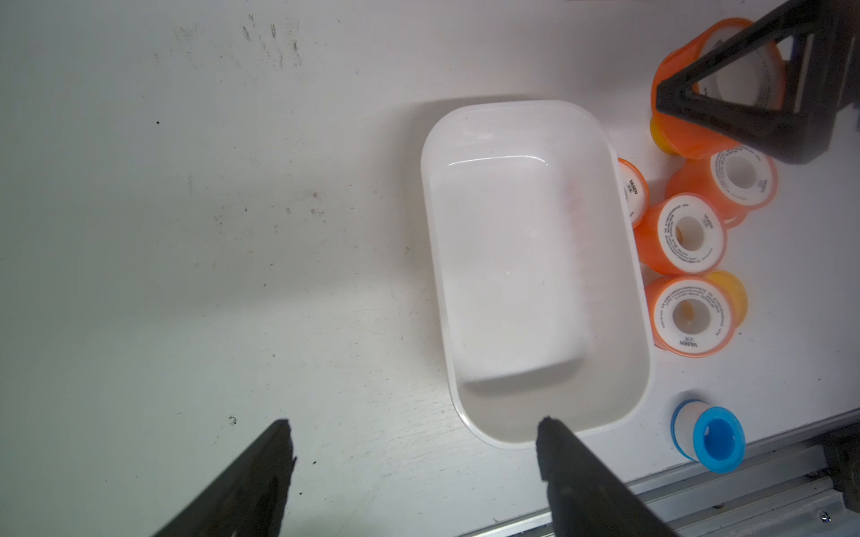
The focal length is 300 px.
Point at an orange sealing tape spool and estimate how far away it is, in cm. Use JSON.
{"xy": [679, 233], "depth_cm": 29.8}
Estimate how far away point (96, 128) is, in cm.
26.5
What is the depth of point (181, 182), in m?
0.268
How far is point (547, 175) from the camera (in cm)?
30.3
